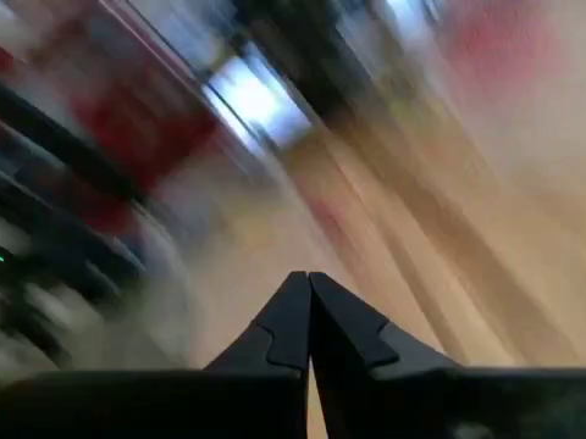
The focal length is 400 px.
The estimated depth of the point at (x=386, y=89) from the camera is 551mm.
Measured from the camera, the point at (x=567, y=85) is 393mm away.
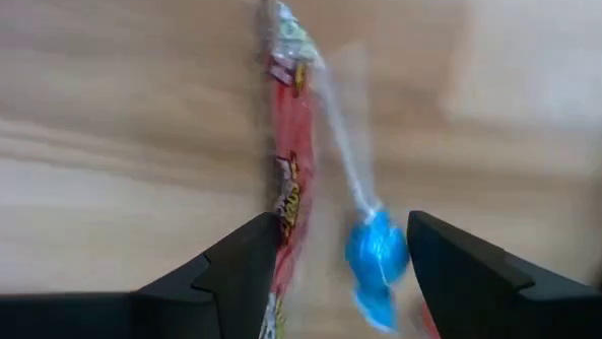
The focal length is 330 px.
The estimated depth of the point at (x=164, y=267) from the camera is 126mm.
Measured from the camera, the point at (x=292, y=102) is 99mm away.
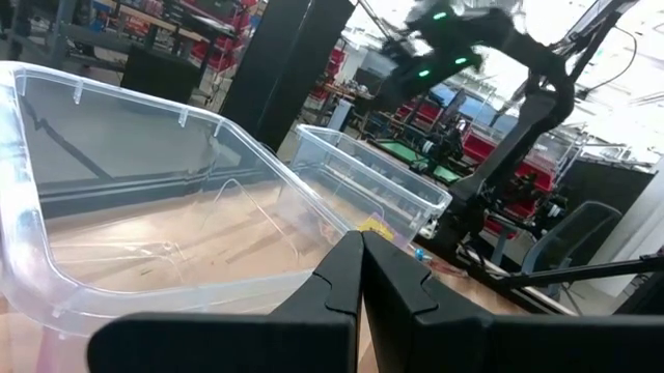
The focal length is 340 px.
The estimated depth of the point at (x=609, y=115) from the camera is 4103mm.
Measured from the camera, the point at (x=358, y=261) is 81mm away.
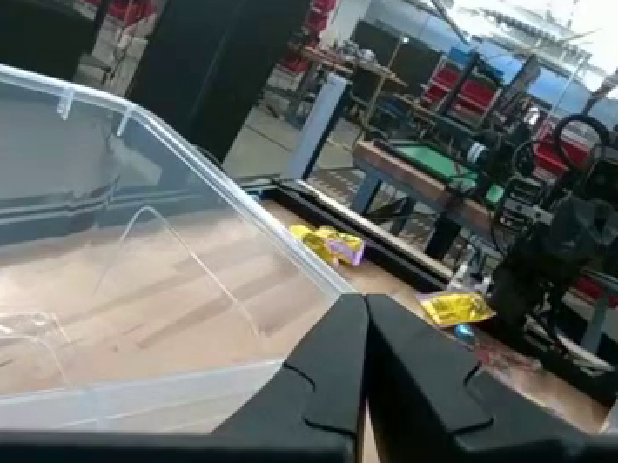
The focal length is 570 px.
The estimated depth of the point at (x=592, y=213) from the camera is 533mm.
Measured from the camera, the point at (x=528, y=282) is 724mm away.
